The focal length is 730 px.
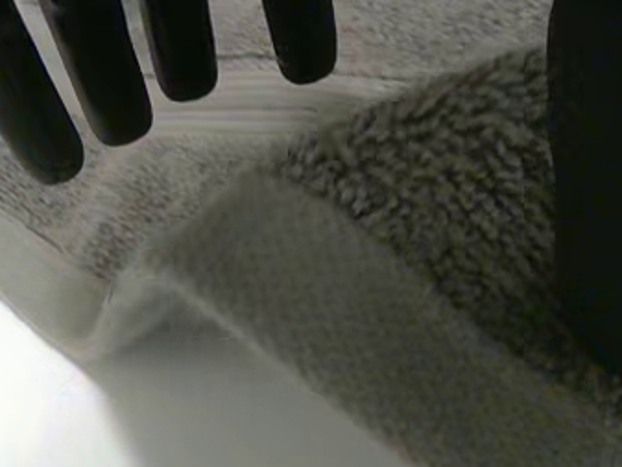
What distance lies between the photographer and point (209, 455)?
0.128m

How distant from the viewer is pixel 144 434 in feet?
0.457

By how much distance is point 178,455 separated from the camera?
0.132m

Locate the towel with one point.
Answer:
(418, 305)

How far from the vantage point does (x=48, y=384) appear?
0.169 metres
